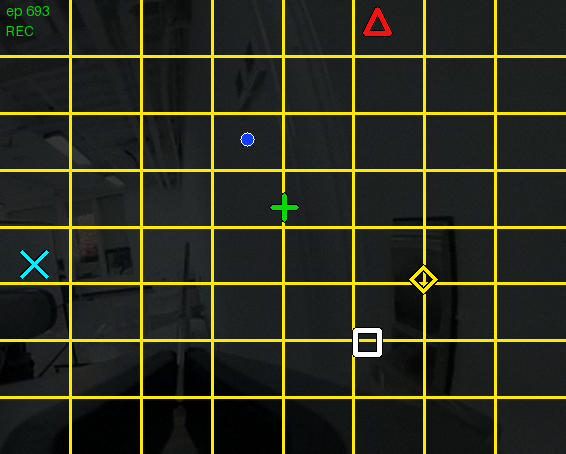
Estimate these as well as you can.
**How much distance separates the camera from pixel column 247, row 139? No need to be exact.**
Around 71 cm.

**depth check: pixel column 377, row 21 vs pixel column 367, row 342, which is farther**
Looks like pixel column 367, row 342.

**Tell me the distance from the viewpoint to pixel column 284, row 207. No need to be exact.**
Somewhere near 56 cm.

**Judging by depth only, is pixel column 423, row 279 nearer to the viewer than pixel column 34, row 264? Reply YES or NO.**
YES

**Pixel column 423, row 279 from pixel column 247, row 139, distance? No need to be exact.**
My estimate is 57 cm.

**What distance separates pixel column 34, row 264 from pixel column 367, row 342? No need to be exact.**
Around 251 cm.

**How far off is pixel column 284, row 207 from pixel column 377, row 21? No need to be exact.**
It comes to 37 cm.

